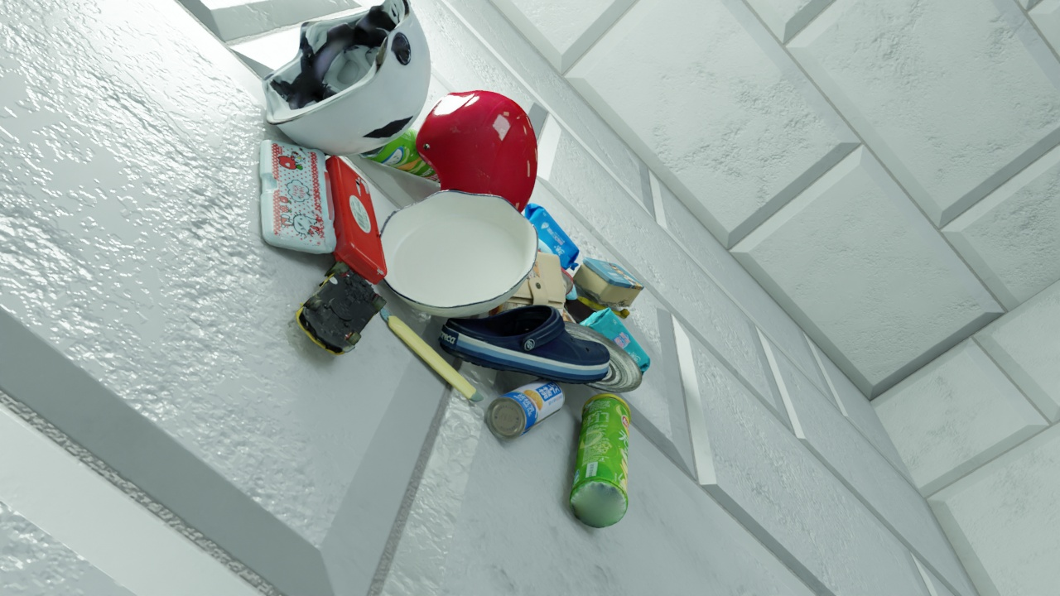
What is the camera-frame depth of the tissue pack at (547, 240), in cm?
143.3
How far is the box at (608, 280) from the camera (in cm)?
150.8
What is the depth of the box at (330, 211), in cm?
91.6
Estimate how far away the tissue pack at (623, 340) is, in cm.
128.4
